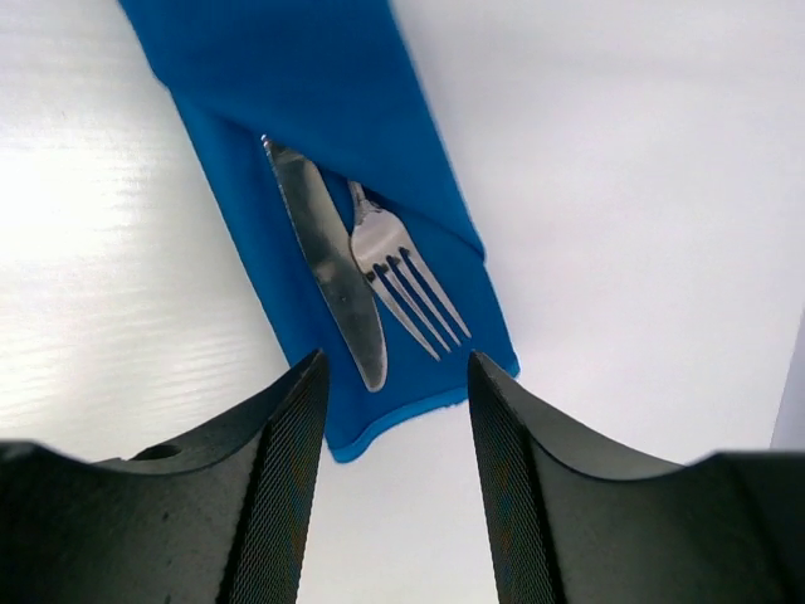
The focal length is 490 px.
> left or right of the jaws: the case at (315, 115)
left
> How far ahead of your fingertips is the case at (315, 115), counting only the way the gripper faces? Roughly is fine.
9 centimeters
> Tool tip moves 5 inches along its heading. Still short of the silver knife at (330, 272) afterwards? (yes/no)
no
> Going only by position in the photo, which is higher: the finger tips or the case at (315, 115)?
the case at (315, 115)
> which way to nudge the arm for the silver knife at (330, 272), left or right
left
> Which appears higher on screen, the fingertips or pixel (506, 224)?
pixel (506, 224)
